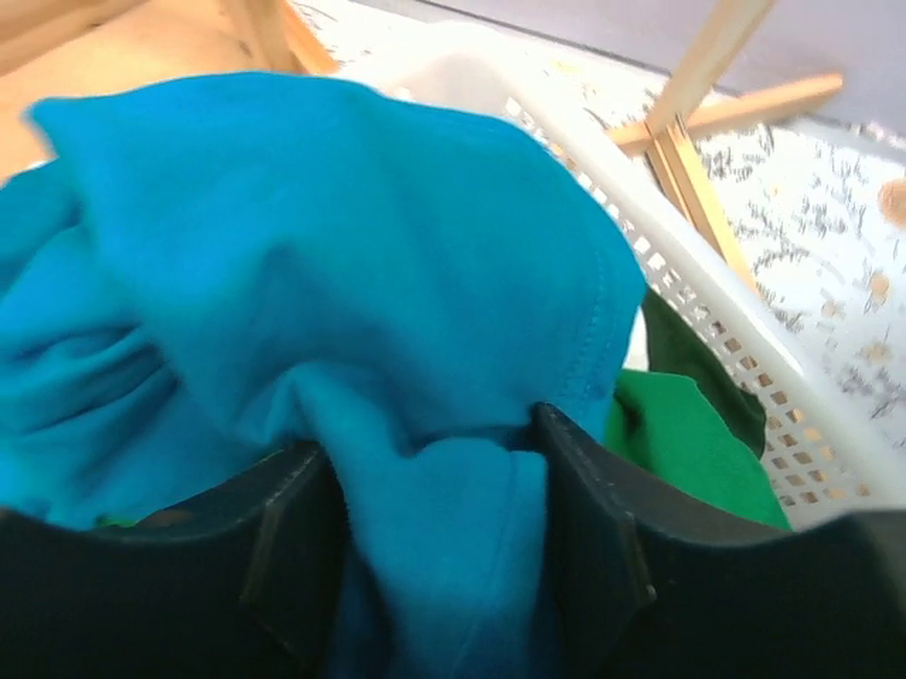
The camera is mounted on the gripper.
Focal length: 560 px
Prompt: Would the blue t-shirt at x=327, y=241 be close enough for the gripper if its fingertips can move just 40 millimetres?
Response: Nope.

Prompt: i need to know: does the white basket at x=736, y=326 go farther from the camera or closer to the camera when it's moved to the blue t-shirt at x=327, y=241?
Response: Closer.

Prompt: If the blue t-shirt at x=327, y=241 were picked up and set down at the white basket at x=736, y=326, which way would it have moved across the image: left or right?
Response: Right.

